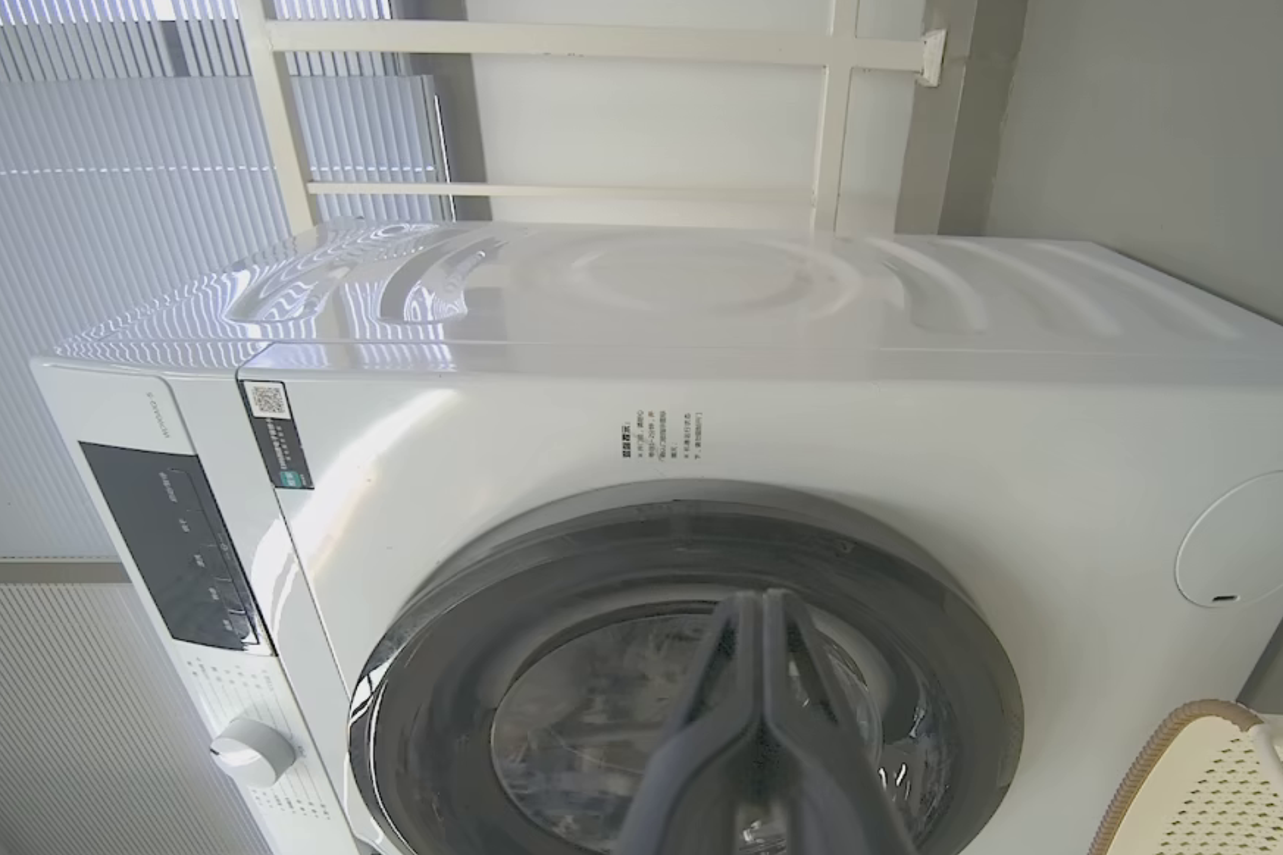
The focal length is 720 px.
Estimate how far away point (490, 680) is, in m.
0.462
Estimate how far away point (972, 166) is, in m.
0.955
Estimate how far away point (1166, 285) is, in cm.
57.2
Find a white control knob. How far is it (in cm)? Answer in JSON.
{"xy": [252, 752], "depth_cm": 49.9}
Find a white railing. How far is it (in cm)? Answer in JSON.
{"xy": [834, 52], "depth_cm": 97.1}
